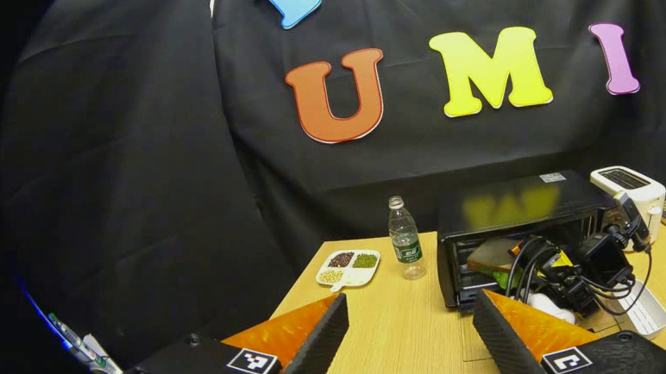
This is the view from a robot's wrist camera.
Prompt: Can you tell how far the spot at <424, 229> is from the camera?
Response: about 0.790 meters

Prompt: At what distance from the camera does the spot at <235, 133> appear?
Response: about 0.877 meters

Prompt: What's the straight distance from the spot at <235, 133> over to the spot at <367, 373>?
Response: about 0.836 meters

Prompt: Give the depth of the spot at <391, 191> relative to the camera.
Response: about 0.793 meters

